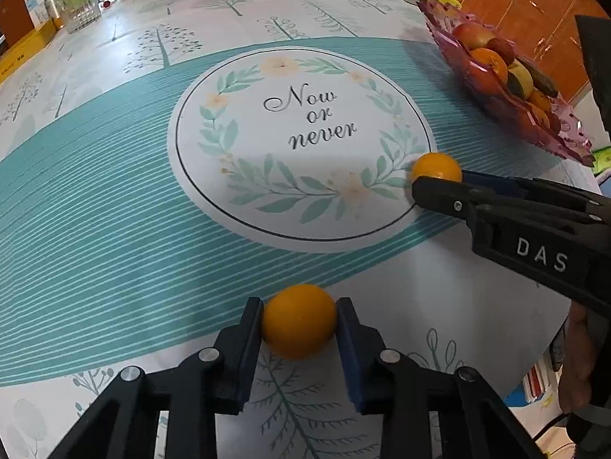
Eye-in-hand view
What 3D move in camera directions (left/right, up/down, forward/back) takes the small orange located at (300,319) to the position of the pink scalloped tray located at (503,108)? No need to be exact.
=> right by 18 centimetres, then up by 15 centimetres, then forward by 6 centimetres
Is the small orange located at (300,319) skinnier than 1.7 centimetres?
=> no
